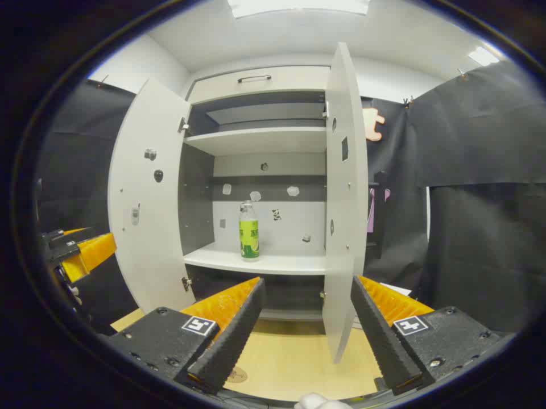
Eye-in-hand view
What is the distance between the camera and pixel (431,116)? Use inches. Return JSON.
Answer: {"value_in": 24.2}
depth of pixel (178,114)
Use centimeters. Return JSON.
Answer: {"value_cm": 44.8}
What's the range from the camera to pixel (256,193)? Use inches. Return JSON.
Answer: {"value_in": 29.6}
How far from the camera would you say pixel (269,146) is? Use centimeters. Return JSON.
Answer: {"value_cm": 65.6}
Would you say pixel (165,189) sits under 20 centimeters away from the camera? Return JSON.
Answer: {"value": false}
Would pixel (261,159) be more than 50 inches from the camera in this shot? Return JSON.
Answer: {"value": false}
